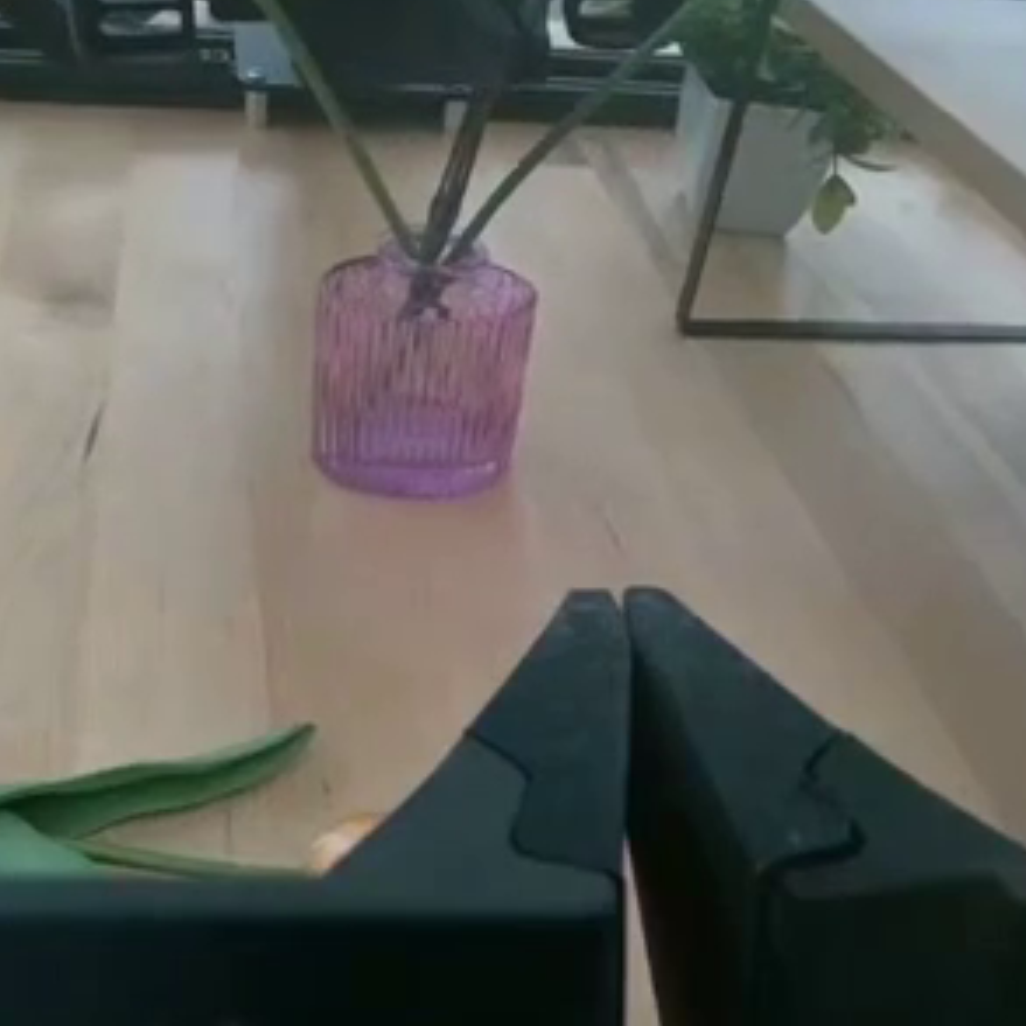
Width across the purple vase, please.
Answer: 59 millimeters
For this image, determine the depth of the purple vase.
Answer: 317 millimeters
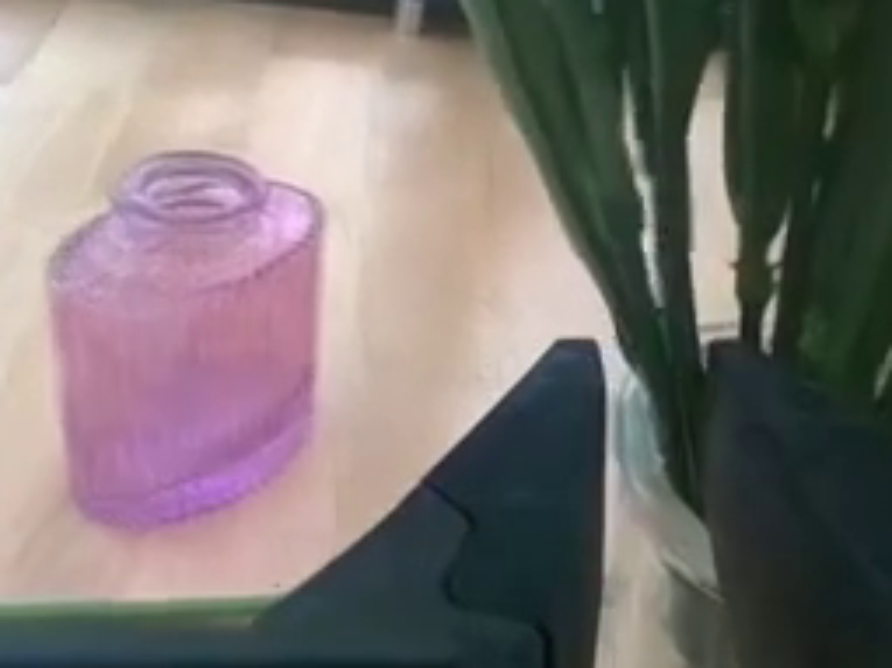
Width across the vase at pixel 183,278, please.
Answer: 61 millimeters
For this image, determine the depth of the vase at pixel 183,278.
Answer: 249 millimeters
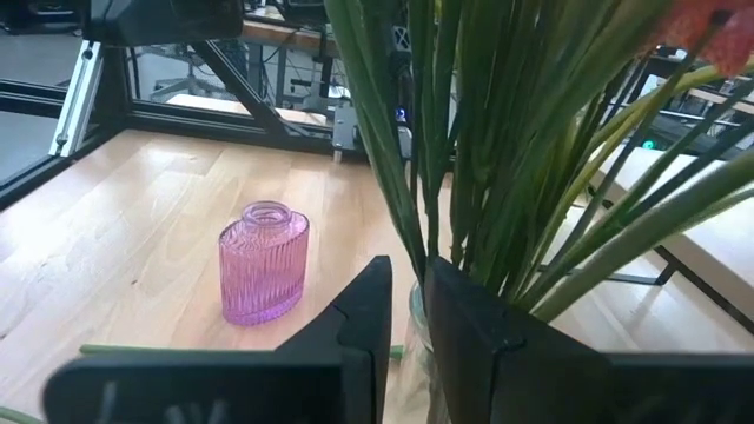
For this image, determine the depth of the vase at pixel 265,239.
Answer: 253 millimeters
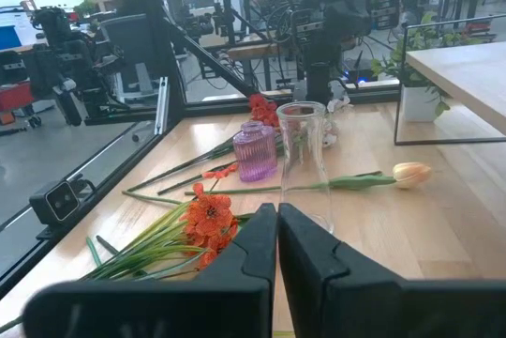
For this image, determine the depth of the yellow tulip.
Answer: 373 millimeters
